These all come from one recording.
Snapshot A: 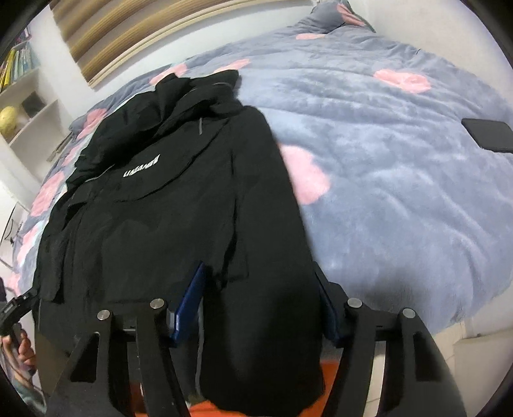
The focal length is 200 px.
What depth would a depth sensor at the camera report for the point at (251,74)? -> 425 mm
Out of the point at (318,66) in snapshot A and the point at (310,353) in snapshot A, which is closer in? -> The point at (310,353) in snapshot A
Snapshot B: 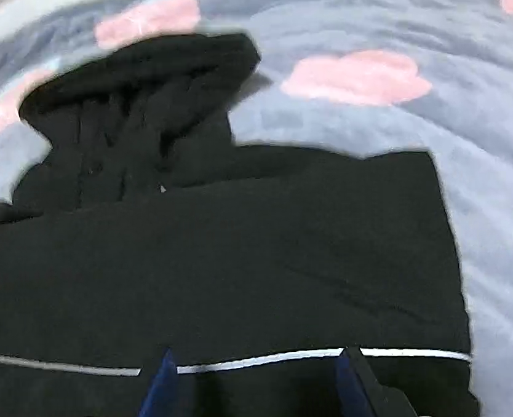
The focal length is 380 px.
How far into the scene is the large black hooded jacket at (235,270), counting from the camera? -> 198 mm
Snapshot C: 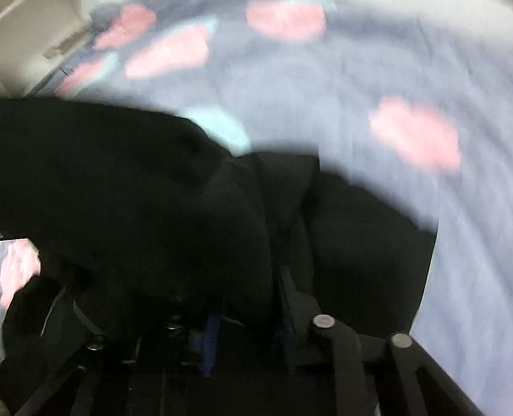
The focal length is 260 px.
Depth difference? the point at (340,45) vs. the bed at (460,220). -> 198 mm
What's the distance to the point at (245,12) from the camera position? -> 558 mm
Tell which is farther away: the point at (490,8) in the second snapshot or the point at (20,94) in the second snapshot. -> The point at (20,94) in the second snapshot
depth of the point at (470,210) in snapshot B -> 246 mm
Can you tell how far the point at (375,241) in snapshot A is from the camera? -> 119 mm
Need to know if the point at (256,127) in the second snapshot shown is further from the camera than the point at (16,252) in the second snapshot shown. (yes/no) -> Yes
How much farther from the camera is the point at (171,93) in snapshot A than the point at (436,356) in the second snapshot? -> 164 mm
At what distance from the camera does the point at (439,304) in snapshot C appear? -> 231 mm
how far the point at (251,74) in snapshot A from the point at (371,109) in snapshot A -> 346 mm
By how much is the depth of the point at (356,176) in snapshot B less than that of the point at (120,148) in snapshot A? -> 39 mm
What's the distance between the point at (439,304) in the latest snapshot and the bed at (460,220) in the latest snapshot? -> 116 mm
